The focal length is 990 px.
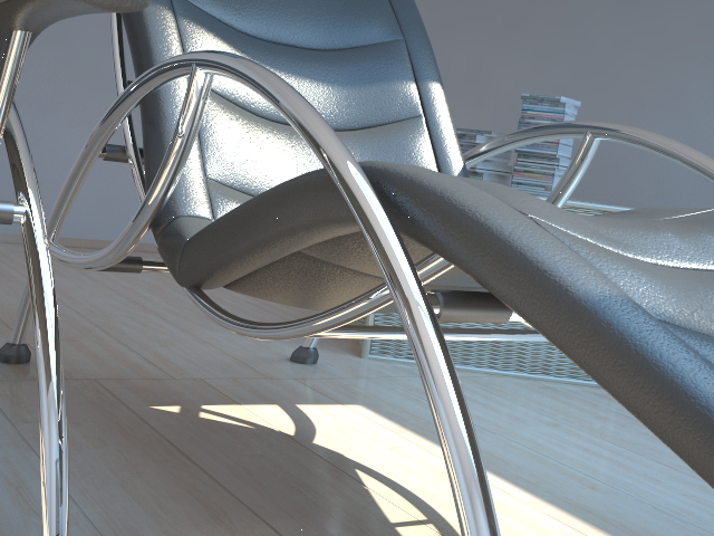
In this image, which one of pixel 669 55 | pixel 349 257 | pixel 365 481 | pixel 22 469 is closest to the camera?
pixel 349 257

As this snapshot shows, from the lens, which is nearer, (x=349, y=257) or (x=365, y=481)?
(x=349, y=257)

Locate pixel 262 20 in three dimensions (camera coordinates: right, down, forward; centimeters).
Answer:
(-19, -49, 199)

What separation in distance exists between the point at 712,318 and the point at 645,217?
0.44 m

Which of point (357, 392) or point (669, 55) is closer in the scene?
point (357, 392)

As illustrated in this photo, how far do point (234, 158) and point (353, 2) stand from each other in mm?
582

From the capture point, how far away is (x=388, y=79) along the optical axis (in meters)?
2.04

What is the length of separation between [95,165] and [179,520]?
3.24 m

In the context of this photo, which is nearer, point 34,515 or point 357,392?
point 34,515

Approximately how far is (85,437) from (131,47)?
2.30 feet

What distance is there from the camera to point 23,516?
1.36 metres

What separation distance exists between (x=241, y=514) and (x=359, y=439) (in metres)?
0.52

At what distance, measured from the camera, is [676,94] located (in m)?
3.47

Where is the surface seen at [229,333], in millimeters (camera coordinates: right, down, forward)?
(-376, 192, 2893)

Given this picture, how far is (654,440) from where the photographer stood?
7.51 feet

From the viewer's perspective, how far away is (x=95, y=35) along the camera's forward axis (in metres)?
4.33

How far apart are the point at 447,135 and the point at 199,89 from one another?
2.49 feet

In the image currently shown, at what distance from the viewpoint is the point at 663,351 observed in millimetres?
792

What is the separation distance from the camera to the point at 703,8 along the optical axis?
3.39 metres

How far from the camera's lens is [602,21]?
3.77 metres

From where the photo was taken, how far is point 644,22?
142 inches

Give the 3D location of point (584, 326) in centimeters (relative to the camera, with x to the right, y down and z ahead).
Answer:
(19, 5, 83)

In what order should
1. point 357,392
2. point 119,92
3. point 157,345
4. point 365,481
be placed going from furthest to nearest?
point 157,345 → point 357,392 → point 119,92 → point 365,481
